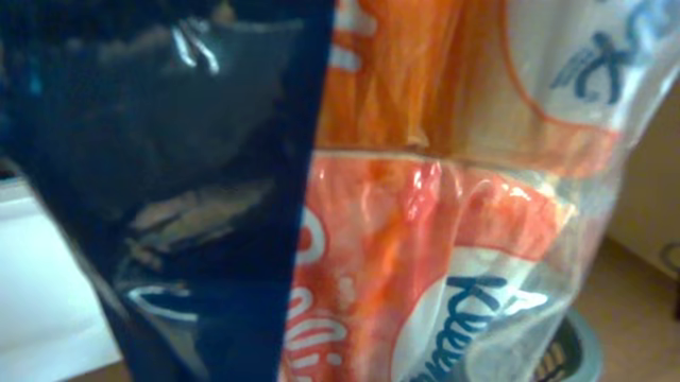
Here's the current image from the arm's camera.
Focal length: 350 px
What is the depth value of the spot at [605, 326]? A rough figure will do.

72 cm

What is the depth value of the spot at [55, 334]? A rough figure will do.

56 cm

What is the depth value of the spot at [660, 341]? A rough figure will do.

70 cm

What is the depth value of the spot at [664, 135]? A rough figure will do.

82 cm

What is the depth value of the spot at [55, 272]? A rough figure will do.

50 cm

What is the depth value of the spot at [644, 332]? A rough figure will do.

71 cm

